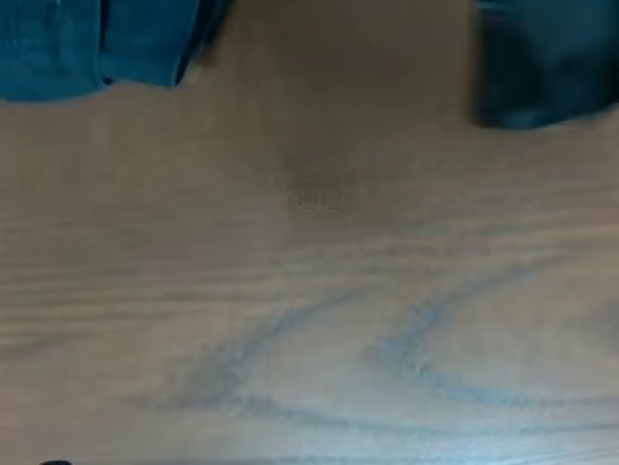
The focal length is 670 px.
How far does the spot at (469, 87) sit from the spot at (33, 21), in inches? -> about 7.7 in
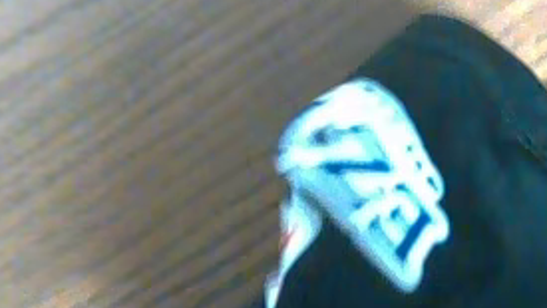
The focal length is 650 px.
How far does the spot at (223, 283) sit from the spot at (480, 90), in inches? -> about 3.4 in
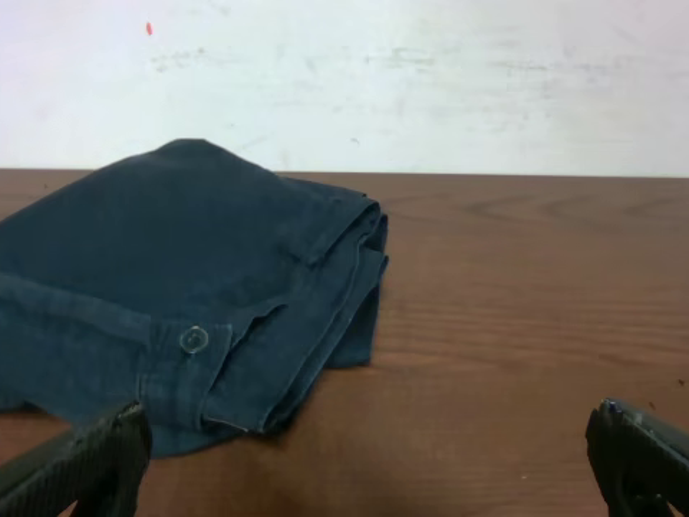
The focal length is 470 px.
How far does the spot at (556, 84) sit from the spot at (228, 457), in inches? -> about 21.7 in
